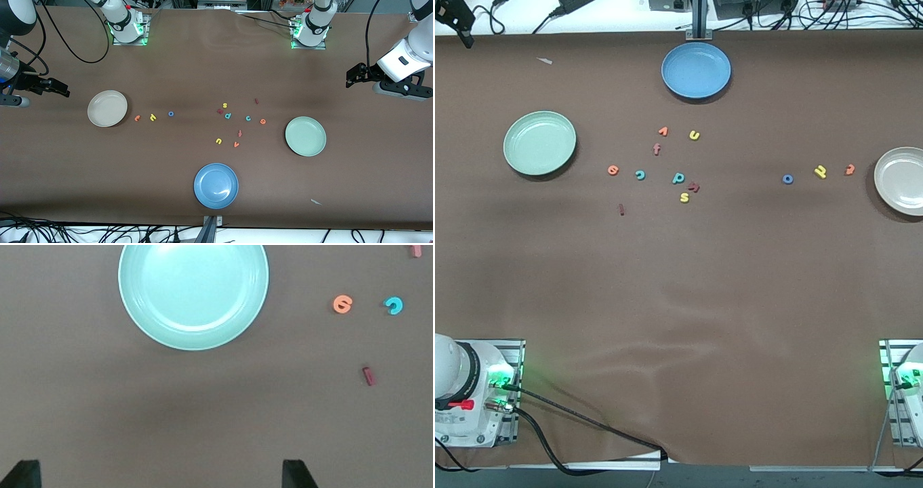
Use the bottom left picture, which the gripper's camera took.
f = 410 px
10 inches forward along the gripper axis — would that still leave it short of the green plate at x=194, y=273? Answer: Yes.
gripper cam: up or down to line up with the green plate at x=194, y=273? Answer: Up.
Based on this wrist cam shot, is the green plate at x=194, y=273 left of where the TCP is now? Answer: No.
